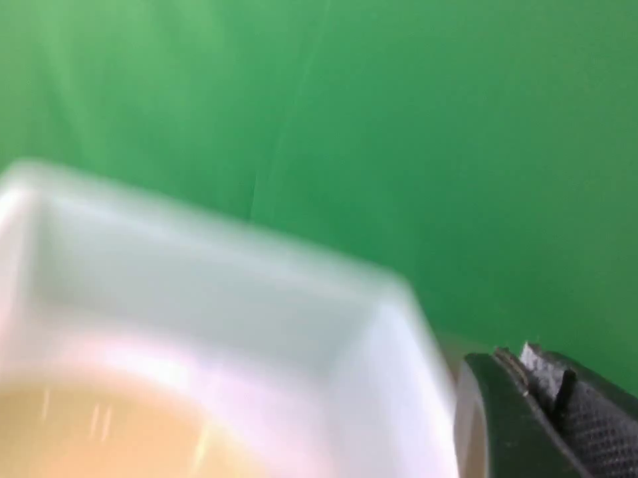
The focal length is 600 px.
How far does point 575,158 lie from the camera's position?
1.466 ft

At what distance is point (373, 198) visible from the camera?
1.562 ft

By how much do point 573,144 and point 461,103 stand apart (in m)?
0.085

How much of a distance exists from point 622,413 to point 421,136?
380 millimetres

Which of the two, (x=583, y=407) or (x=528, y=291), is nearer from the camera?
(x=583, y=407)

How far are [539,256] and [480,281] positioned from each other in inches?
1.88

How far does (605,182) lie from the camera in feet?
1.480

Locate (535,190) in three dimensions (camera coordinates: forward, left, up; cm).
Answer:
(46.0, -16.2, 3.6)

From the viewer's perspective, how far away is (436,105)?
0.444 meters

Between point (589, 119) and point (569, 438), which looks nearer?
point (569, 438)

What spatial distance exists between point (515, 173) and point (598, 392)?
0.382m

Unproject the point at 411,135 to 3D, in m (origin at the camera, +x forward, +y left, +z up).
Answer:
(0.454, -0.069, 0.077)

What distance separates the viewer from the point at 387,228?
0.484m

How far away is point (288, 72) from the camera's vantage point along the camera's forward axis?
0.447m

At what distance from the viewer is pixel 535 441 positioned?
3.24 inches

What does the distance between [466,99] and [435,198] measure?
3.04 inches

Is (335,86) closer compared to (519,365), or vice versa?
(519,365)

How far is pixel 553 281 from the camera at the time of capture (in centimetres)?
48.6

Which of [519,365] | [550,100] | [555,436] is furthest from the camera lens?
[550,100]

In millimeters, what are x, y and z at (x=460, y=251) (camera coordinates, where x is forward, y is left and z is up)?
(486, -113, -10)

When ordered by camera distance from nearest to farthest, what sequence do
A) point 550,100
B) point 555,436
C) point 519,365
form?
point 555,436 → point 519,365 → point 550,100

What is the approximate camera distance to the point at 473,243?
1.579ft

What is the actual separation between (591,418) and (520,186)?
393mm
